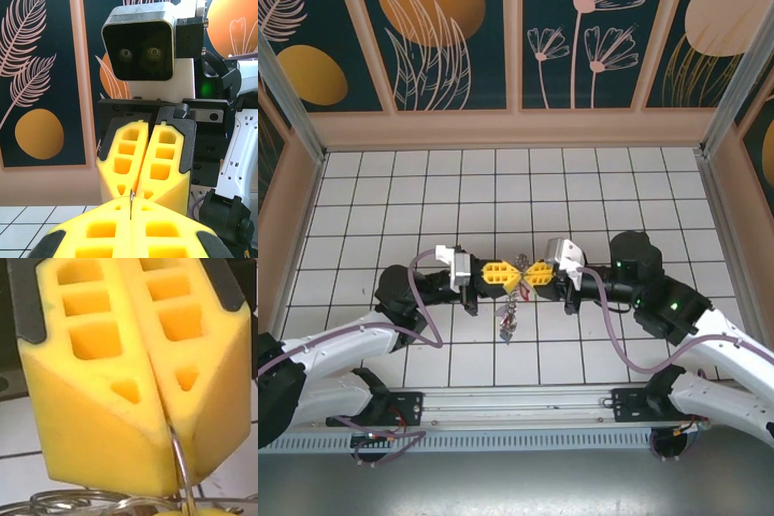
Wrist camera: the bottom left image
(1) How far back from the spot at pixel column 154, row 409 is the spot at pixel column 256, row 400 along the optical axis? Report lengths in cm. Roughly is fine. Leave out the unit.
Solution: 44
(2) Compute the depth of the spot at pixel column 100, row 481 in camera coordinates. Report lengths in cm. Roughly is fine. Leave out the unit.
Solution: 10
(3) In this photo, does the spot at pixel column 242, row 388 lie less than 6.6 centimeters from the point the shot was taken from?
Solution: no
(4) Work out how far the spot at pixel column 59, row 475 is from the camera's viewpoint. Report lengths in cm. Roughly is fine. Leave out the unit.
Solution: 11
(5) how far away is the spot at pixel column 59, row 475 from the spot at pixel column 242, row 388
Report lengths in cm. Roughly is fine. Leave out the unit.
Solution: 4
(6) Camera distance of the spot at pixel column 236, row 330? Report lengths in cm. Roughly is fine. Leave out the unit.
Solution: 10
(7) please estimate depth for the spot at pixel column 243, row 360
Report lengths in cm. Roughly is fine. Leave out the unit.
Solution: 11
